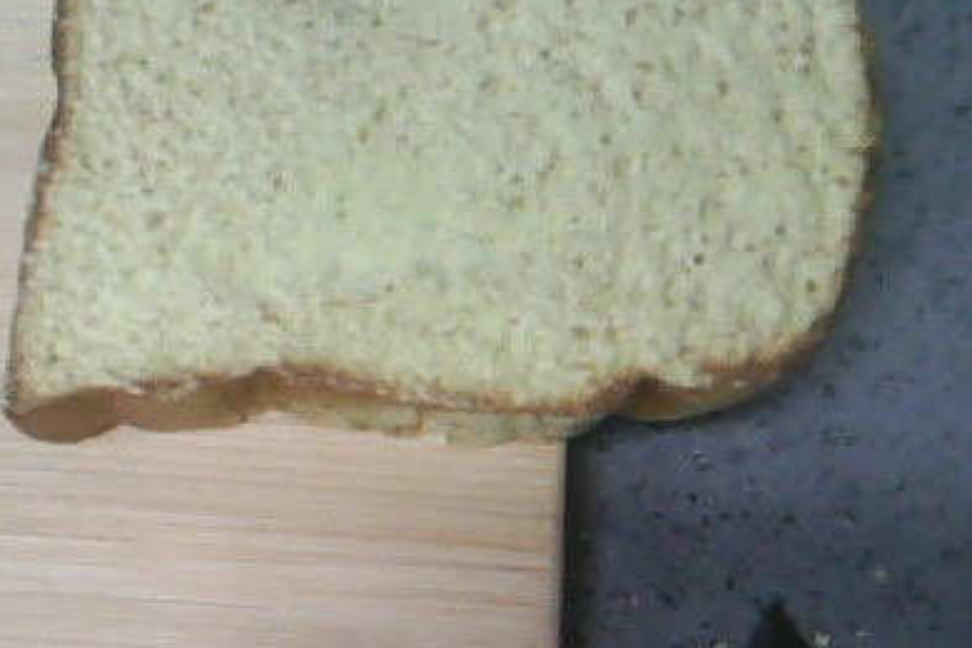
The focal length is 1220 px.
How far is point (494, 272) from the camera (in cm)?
19.9
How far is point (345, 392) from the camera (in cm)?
19.7
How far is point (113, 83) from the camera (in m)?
0.216
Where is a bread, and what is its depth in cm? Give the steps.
Pixel: (472, 145)
Edges: (46, 142), (868, 152)
Size in the image = sqrt((868 - 46)^2 + (152 - 142)^2) = 822 px
Actual size: about 13.9 cm
Depth = focal length * actual size / size in the image = 1220 * 13.9 / 822 = 20.6 cm
